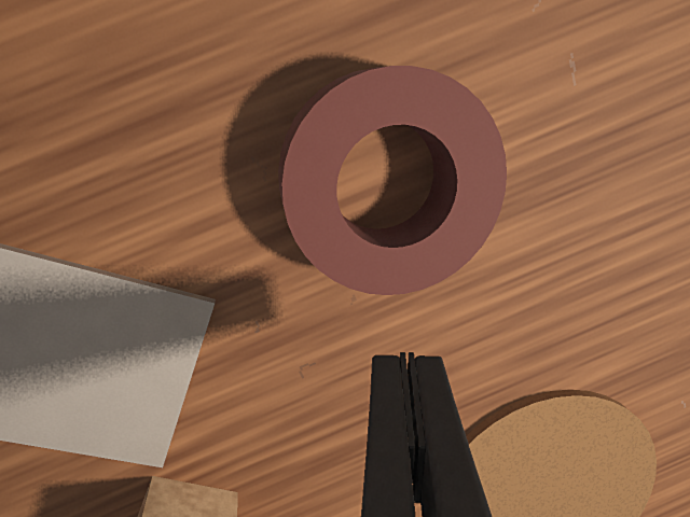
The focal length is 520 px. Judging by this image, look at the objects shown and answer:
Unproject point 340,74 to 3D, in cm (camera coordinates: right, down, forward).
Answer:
(-0.1, -5.0, 14.0)

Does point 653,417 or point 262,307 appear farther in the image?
point 653,417

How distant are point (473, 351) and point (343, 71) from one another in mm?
100

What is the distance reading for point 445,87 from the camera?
0.127 meters

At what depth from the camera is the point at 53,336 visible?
0.481 ft

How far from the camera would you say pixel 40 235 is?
0.459ft

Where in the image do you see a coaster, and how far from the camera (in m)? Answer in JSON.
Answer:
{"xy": [564, 457], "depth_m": 0.193}

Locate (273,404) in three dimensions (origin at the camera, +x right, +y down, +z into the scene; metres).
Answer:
(-0.023, 0.048, 0.169)

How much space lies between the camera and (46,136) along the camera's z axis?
132mm

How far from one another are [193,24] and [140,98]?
0.076 ft

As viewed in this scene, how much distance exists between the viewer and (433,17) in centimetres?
13.9

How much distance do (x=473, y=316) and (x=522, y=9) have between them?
0.093m

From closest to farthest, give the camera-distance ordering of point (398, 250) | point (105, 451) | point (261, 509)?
point (398, 250) → point (105, 451) → point (261, 509)

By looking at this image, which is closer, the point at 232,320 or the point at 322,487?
the point at 232,320

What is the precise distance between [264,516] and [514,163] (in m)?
0.147

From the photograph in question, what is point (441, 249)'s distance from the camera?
5.53 inches

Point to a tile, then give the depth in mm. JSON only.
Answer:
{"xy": [94, 358], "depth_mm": 151}

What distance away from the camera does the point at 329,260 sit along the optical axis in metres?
0.136

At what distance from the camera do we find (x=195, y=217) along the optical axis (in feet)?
0.477
